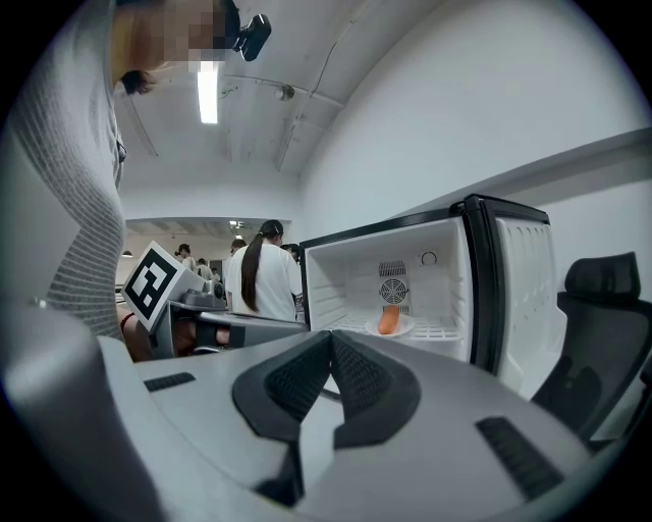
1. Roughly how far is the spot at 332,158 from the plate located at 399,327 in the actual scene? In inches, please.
roughly 81.9 in
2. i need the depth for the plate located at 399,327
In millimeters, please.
Roughly 364 mm.
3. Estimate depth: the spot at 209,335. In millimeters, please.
Roughly 103 mm.
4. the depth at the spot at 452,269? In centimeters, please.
It's roughly 31.6 cm from the lens.
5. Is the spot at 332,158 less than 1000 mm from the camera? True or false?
false
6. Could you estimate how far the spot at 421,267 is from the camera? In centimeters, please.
That's 44.4 cm.
